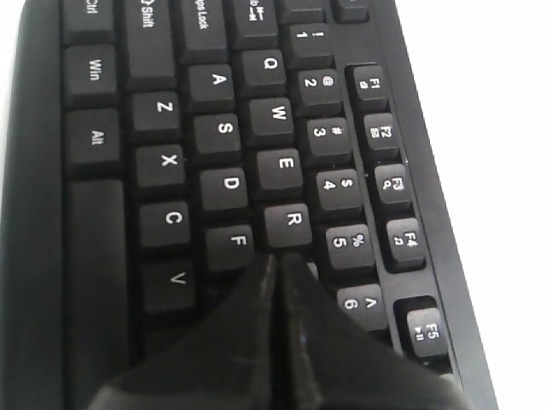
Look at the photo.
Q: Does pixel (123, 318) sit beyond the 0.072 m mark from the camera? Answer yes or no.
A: yes
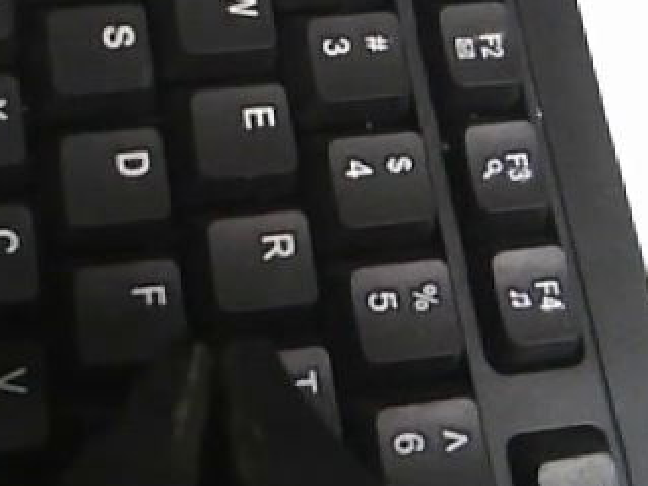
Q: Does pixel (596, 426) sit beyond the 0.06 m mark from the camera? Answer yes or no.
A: yes
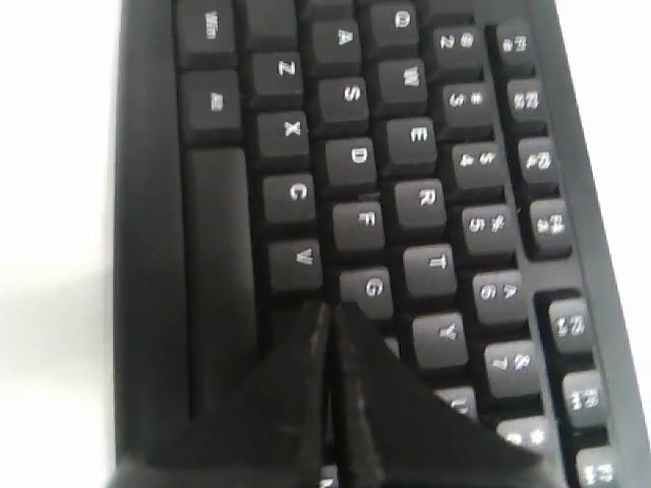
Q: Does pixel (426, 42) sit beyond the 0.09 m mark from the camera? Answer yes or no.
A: yes
